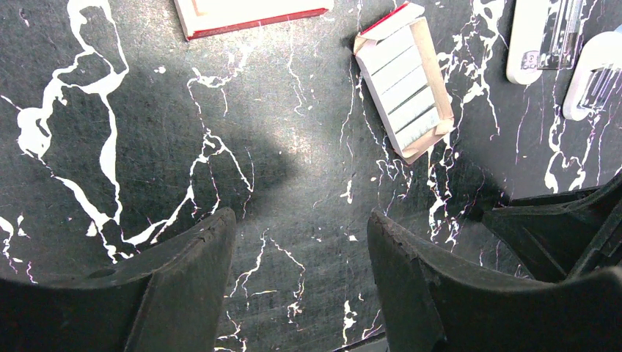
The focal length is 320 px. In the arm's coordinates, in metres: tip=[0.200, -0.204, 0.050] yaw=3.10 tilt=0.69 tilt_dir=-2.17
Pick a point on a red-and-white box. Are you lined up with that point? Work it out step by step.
Red-and-white box: at (210, 17)
Spot straight below the gripper: (274, 191)
Offset right in the picture ~ -0.032 m
Offset up in the picture ~ 0.086 m
Picture right, in the arm's axes = (cos(yaw), sin(yaw)) = (cos(3.10), sin(3.10)) = (-0.999, 0.042)
Picture up, in the arm's axes = (-sin(yaw), cos(yaw)) = (-0.042, -0.999)
Move = offset right * picture right + offset up * picture up = -0.032 * (-0.999, 0.042) + 0.086 * (-0.042, -0.999) = (0.028, -0.087) m
Goal = tip + move = (0.200, -0.204) + (0.028, -0.087) = (0.228, -0.291) m
Distance to move = sqrt(0.028**2 + (-0.087)**2) = 0.091 m
Lined up (within 0.02 m)? 0.091 >= 0.02, so no
